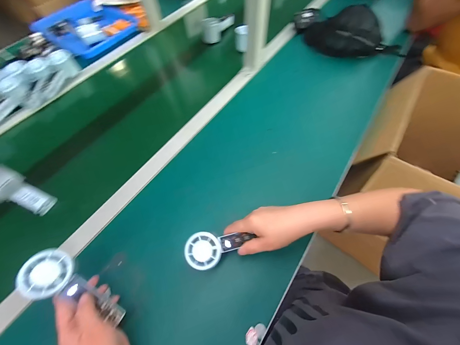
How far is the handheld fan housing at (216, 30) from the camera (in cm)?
72.9
